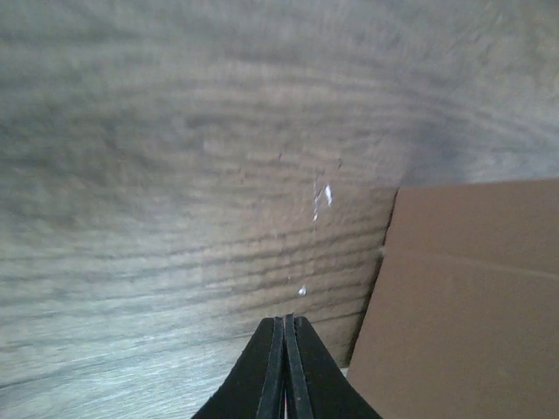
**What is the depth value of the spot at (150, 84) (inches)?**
I'd estimate 6.6 inches.

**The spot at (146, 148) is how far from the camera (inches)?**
Roughly 6.6 inches.

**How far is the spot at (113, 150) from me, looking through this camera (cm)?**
Looks like 16.1 centimetres.

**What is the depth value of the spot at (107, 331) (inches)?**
About 6.4 inches.

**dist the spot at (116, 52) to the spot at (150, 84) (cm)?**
Approximately 2.0 centimetres.

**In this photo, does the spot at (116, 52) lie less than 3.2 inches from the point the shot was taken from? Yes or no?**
no

